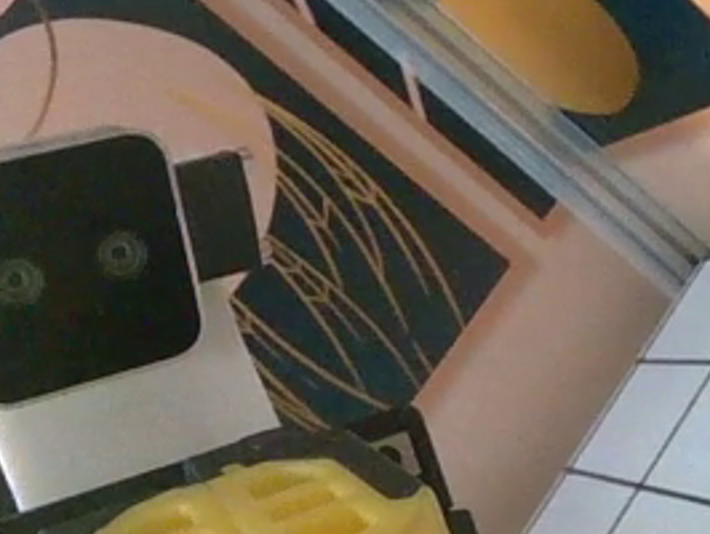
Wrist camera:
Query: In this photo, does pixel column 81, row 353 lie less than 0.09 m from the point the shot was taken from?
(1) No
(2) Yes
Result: (1)
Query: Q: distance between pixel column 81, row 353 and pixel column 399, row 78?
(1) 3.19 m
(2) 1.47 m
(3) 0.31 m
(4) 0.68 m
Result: (4)
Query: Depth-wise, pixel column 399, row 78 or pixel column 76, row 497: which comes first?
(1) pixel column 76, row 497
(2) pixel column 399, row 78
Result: (1)
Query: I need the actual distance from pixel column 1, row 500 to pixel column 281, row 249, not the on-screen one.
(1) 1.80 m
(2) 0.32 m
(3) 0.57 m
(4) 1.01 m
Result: (3)
